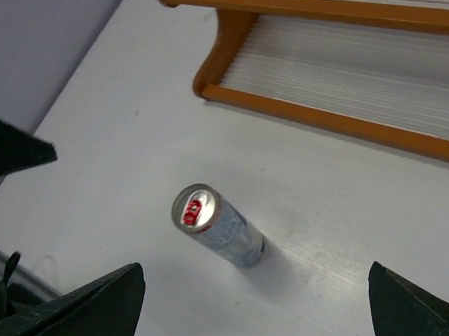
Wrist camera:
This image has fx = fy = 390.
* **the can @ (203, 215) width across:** 46 millimeters
